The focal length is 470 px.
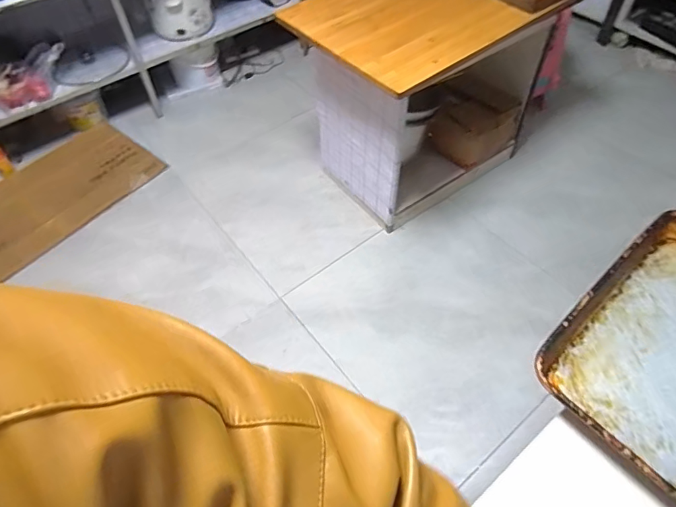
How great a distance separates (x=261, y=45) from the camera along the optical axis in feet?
8.73

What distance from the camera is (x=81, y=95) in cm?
204.4

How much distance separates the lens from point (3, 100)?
1965 mm

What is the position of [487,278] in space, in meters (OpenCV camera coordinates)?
(0.550, 0.090, 1.724)

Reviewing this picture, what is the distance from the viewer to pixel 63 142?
2.22 metres

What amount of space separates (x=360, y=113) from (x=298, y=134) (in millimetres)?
648

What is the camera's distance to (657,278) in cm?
72.1

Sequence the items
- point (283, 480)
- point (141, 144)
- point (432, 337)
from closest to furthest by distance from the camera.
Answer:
point (283, 480) < point (432, 337) < point (141, 144)

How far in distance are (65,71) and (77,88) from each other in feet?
0.30

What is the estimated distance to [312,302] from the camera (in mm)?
1695

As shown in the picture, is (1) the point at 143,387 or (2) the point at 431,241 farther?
(2) the point at 431,241

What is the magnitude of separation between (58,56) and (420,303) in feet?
5.90

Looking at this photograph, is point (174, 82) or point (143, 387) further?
point (174, 82)

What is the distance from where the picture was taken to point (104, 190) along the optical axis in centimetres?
209.9

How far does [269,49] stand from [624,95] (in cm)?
195.3

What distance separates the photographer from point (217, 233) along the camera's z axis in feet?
6.28

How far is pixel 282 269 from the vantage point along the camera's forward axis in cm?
178.5

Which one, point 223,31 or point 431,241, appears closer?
point 431,241

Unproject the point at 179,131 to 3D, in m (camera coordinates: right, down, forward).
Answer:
(-0.782, -0.608, 2.311)

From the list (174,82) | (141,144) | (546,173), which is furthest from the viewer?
(174,82)

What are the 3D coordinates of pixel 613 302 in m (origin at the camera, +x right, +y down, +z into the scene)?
(0.412, 0.073, 0.701)

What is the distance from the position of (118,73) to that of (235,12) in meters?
0.69

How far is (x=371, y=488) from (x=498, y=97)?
180.4 cm
